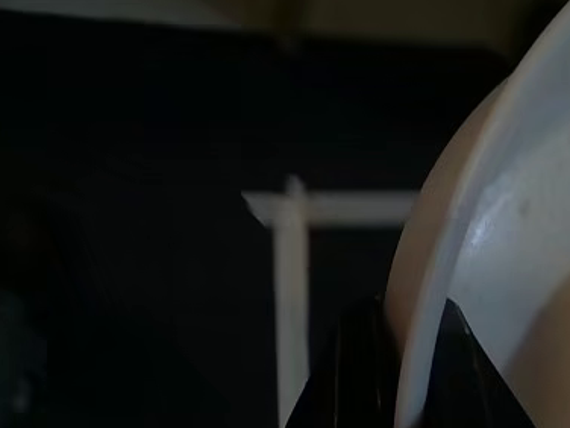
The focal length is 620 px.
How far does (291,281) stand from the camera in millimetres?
673

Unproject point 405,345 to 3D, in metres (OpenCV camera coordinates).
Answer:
(0.015, 0.016, 0.075)

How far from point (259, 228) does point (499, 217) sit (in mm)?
558

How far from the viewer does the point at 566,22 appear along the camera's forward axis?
7.0 cm

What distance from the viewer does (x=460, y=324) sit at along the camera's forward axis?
81 millimetres

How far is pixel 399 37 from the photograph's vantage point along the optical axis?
0.748 meters

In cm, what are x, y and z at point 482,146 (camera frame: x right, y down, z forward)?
(2.3, -0.8, 6.9)

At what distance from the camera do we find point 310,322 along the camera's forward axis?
67.7cm

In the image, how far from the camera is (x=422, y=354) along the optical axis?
73 mm

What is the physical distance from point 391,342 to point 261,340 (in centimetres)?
59.9

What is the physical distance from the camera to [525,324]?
0.121 metres

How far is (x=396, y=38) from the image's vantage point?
0.747 m

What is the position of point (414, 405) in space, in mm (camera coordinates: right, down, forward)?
(16, 23, 73)

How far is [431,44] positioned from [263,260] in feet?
1.149

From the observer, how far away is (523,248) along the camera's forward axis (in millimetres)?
118
